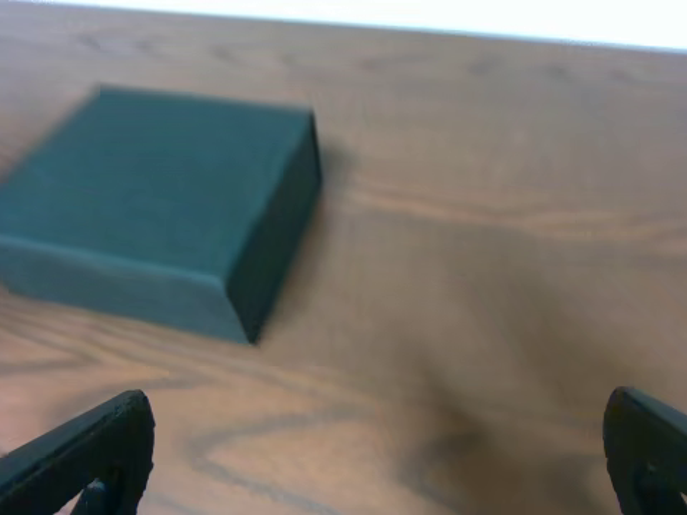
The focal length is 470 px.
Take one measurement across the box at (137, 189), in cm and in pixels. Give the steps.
Actual span ≈ 18.6 cm
Edge pixels: (111, 313), (159, 93)
Span in pixels = √((159 − 111)² + (313 − 93)²) = 225 px
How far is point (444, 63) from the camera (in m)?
0.573
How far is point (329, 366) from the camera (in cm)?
33.1
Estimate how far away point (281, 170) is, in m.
0.332
